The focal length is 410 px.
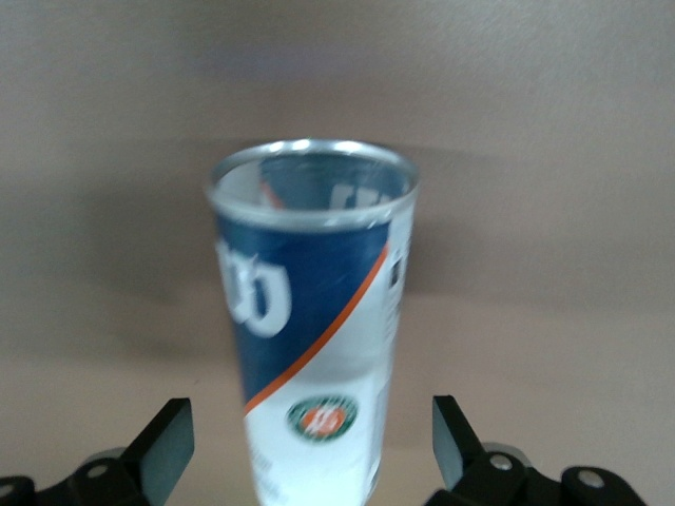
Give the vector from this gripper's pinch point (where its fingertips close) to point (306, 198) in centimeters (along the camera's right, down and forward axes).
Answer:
(-0.4, -8.5, 1.9)

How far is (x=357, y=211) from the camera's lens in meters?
0.126

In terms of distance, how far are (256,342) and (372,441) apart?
0.280ft

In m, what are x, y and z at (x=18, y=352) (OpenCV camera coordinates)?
(-0.209, 0.064, 0.263)

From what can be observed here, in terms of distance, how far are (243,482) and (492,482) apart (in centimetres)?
29.7

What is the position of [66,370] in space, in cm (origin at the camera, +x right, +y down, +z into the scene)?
(-18.3, 7.8, 27.1)

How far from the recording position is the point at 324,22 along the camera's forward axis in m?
0.155

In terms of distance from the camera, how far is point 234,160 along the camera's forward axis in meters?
0.184

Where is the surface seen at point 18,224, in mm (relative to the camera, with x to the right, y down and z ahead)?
(-168, -16, 211)

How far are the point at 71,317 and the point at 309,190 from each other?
175 millimetres

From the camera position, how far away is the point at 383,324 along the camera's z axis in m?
0.156

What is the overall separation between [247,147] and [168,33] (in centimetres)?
5.3

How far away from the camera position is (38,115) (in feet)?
0.590

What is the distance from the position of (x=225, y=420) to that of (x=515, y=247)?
0.226 metres

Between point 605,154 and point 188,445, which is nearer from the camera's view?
point 188,445

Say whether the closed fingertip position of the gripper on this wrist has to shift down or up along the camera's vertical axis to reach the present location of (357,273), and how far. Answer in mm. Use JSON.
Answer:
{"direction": "up", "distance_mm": 54}

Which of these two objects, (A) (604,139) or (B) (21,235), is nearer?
(A) (604,139)

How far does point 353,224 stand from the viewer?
0.408ft

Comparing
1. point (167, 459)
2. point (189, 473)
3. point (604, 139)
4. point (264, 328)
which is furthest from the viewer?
point (189, 473)

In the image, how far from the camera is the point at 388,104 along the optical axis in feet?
0.559

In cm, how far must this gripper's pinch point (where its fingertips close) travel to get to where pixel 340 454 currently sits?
3.7

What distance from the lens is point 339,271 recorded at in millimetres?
130

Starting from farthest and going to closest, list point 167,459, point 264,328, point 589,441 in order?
point 589,441 → point 264,328 → point 167,459

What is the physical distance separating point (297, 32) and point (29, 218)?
0.168 meters

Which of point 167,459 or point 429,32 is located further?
point 429,32

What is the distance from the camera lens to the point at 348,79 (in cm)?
16.6

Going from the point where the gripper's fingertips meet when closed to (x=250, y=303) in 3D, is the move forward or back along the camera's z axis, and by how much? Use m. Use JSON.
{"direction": "back", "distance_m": 0.020}
